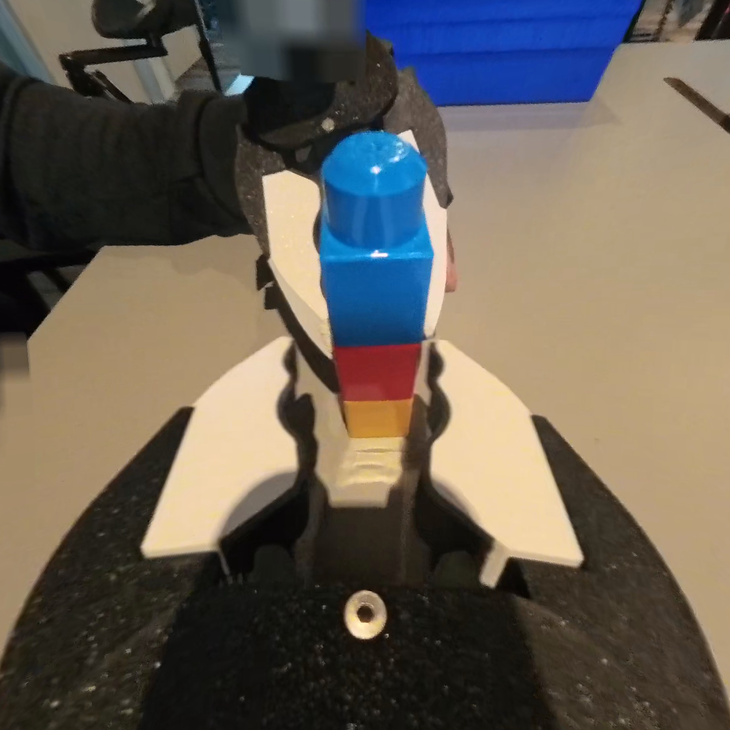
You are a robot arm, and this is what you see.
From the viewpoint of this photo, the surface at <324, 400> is two hundred three millimetres away.
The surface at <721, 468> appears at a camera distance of one hundred seventy-three millimetres.
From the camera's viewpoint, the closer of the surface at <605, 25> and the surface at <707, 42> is the surface at <605, 25>.
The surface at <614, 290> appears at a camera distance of two hundred forty-six millimetres.
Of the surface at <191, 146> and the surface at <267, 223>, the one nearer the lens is the surface at <267, 223>.
